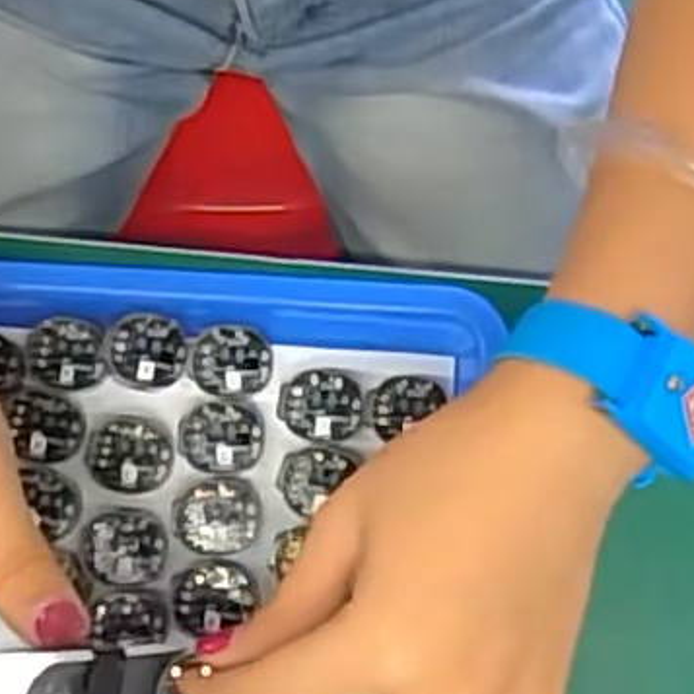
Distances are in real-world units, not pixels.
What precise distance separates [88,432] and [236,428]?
0.051 meters

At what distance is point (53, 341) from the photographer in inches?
16.06

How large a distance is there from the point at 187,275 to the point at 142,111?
0.185 metres

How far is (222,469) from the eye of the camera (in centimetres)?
40.4

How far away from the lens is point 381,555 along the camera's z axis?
11.47 inches

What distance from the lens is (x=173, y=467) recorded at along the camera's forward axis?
1.333ft

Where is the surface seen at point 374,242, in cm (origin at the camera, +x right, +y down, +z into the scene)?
(1.4, -5.6, 62.3)

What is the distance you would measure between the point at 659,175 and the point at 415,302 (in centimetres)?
10.5

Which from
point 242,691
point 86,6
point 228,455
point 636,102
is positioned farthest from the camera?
point 86,6

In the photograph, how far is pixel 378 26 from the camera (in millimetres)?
546

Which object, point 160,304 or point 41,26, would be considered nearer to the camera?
point 160,304

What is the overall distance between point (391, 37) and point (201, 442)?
0.789ft

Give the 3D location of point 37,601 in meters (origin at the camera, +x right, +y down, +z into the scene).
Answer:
(-0.079, 0.065, 0.306)

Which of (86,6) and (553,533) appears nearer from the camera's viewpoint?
(553,533)

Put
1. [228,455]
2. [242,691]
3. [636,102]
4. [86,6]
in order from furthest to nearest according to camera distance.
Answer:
1. [86,6]
2. [228,455]
3. [636,102]
4. [242,691]

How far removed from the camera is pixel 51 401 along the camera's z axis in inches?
16.00

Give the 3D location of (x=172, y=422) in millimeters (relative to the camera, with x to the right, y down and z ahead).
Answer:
(-61, 26, 411)

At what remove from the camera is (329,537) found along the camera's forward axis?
1.002 ft

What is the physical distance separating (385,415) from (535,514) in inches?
4.53

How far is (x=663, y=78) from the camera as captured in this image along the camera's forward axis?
33.8cm

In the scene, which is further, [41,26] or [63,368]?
[41,26]

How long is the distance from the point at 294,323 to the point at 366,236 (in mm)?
220

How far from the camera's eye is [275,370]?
0.408m
